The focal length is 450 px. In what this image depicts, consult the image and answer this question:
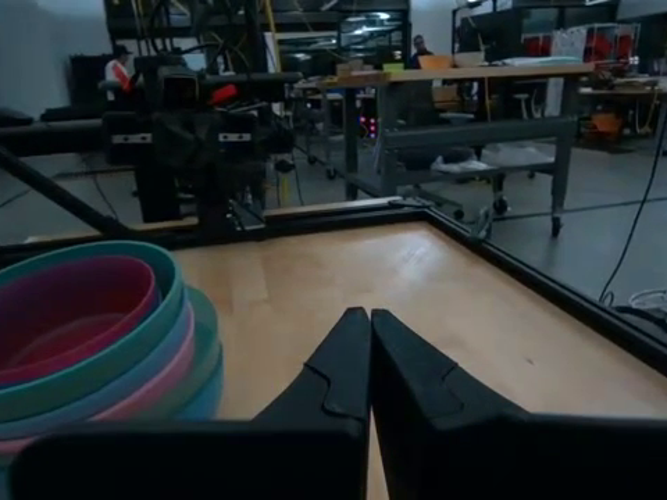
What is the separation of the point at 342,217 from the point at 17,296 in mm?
592

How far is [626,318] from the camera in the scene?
434 mm

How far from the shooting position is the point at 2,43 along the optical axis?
408.3cm

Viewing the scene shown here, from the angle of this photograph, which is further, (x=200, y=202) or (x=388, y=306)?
(x=200, y=202)

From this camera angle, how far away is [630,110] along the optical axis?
5763mm

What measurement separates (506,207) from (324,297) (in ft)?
11.29

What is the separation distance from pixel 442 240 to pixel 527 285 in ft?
0.62

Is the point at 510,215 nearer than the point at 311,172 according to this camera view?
Yes

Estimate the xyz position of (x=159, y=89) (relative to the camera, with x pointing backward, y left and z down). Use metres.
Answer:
(-0.578, 0.226, -0.208)

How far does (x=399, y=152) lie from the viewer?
2905 millimetres

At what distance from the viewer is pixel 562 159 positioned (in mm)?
3056

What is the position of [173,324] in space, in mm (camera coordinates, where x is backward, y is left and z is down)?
(-250, 90, 42)

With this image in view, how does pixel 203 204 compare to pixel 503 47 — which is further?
pixel 503 47

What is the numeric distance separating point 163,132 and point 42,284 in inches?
11.61

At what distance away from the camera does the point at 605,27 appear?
5342mm

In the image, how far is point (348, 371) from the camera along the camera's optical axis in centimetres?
7.2

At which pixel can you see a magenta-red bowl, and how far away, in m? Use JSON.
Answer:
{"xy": [45, 322], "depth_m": 0.296}

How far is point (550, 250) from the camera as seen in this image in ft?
9.37
